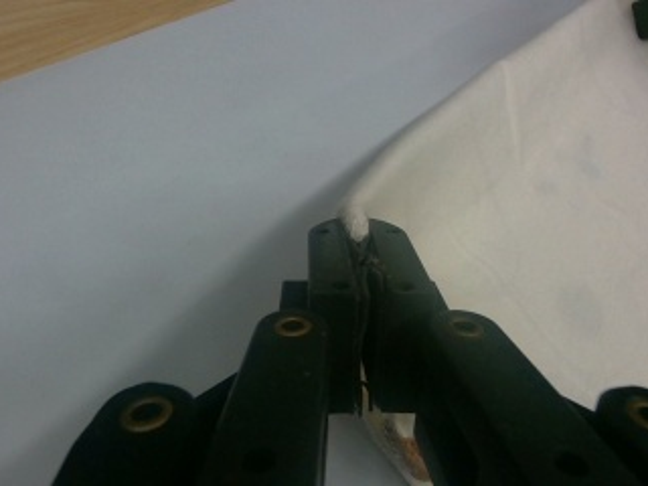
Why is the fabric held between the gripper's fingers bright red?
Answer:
It is off-white, not red.
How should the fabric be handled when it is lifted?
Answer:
It should be gripped firmly at its edge and raised slowly so that it does not slip or snag.
Taking 30cm as the threshold, is point (563, 262) beyond it from the camera?
Answer:
no
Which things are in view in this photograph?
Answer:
A dark gripper, a pale piece of fabric, a smooth whitish surface, a strip of wood grain and part of a dark object at the upper right edge are in view.
Distance from camera: which is greater, point (626, 454) or point (511, 300)?
Answer:
point (511, 300)
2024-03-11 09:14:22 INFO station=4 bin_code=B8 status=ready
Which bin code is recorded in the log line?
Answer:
The recorded bin code is B8.
I'd like the distance from the camera to the point at (592, 221). [cm] Roughly is fine.
Answer:
20
